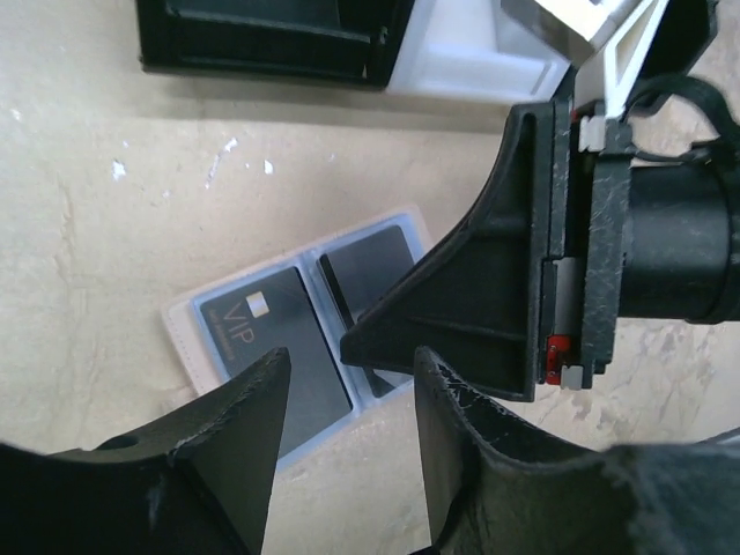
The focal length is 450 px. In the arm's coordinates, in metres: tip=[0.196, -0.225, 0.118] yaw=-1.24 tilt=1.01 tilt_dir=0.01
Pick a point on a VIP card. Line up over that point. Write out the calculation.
VIP card: pixel (260, 341)
Spot straight below the gripper: (272, 346)
Gap right in the image ~ -0.008 m
Gap up in the image ~ 0.003 m
Image right, in the arm's axes = (cos(yaw), sin(yaw)) = (cos(-1.24), sin(-1.24)) = (0.325, -0.946)
Image up, in the arm's axes = (-sin(yaw), cos(yaw)) = (0.946, 0.325)
Move = gap right * image right + gap up * image up = -0.008 * (0.325, -0.946) + 0.003 * (0.946, 0.325) = (0.000, 0.009) m
New position = tip + move = (0.196, -0.225) + (0.000, 0.009) = (0.196, -0.216) m
Distance to move = sqrt(0.000**2 + 0.009**2) = 0.009 m
Lined up already (within 0.02 m)? 0.009 < 0.02, so yes
